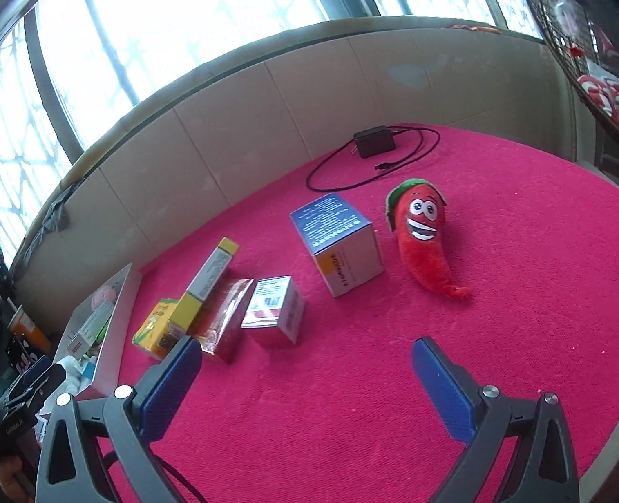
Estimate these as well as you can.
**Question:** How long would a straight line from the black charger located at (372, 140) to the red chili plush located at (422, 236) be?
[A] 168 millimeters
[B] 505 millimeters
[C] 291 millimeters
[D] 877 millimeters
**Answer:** [C]

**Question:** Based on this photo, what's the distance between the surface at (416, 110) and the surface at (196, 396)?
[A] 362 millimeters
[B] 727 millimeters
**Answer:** [B]

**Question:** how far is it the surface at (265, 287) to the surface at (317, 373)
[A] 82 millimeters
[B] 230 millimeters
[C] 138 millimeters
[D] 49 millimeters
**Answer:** [A]

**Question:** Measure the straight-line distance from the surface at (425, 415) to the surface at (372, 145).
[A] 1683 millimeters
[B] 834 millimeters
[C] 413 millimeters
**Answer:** [C]

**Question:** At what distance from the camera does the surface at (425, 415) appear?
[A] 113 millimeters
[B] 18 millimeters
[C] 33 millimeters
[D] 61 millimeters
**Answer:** [A]

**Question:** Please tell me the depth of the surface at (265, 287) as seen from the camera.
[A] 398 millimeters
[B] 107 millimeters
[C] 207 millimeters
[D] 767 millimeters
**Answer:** [C]

